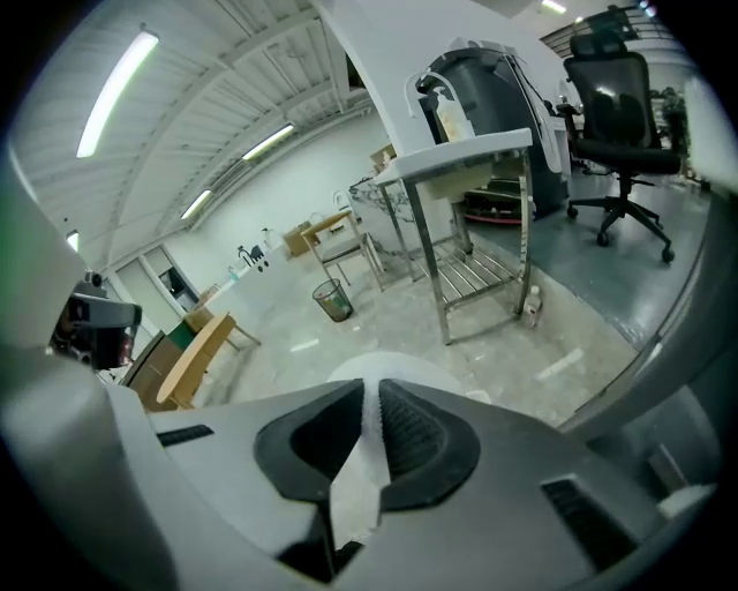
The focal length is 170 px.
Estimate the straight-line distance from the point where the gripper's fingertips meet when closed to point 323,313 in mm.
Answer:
1513

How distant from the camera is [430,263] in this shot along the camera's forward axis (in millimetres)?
557

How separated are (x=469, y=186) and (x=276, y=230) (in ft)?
17.479

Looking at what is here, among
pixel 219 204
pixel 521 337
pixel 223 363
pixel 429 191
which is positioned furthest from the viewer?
pixel 219 204

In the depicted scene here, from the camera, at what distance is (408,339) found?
3.081ft

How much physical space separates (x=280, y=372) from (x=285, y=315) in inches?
33.34

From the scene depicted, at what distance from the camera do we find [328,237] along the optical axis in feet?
15.275

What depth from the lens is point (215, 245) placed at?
14.436 feet

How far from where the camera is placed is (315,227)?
1.068 metres

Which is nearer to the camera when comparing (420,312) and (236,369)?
(420,312)

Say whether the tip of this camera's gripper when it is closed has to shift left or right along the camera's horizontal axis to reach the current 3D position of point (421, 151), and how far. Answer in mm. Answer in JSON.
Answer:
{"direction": "right", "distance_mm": 135}

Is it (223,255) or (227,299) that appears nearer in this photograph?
(227,299)

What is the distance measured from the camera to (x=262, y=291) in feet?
7.543

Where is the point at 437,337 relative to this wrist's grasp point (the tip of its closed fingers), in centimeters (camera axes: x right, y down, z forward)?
(35.7, 17.6, 76.4)

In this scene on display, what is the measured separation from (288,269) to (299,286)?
92.1 centimetres

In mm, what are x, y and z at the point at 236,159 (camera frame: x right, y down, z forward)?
(-3138, -3141, 2834)

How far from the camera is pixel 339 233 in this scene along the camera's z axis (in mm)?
4616

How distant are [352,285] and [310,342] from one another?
70.8 cm

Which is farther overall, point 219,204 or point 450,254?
point 219,204

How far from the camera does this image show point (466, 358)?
0.710 metres

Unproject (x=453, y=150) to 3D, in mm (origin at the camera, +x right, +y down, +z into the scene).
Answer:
(219, -381, 357)

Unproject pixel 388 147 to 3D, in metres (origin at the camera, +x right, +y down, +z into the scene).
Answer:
(0.238, -2.094, 2.035)

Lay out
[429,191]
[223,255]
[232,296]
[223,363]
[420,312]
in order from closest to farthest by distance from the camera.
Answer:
[429,191]
[420,312]
[223,363]
[232,296]
[223,255]

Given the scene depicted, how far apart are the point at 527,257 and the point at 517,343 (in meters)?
0.381

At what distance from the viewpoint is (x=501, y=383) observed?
1.821ft

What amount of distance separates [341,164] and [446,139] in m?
3.988

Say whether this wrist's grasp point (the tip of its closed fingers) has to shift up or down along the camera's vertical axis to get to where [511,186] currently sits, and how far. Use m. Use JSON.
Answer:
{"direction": "up", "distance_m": 0.468}
